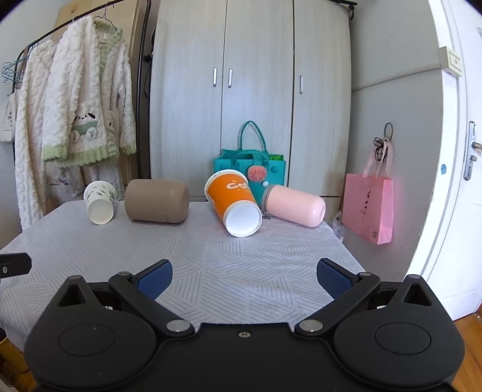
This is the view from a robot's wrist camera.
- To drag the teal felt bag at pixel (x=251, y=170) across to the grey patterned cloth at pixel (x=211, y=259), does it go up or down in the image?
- down
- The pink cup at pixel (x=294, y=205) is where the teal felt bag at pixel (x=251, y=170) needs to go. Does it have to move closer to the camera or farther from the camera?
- closer
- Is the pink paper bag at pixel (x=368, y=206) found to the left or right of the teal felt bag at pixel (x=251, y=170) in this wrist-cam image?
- right
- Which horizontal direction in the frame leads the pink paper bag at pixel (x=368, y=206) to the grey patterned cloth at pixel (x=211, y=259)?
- left
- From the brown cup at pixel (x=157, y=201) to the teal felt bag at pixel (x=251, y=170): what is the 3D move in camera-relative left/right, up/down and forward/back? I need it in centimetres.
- right by 18 cm, up by 14 cm and forward by 53 cm
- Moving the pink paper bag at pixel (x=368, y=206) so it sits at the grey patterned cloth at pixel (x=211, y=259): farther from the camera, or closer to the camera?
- closer
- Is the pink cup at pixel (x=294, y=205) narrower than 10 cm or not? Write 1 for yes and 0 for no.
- 1
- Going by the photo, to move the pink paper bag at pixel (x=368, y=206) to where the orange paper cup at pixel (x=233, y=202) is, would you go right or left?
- left
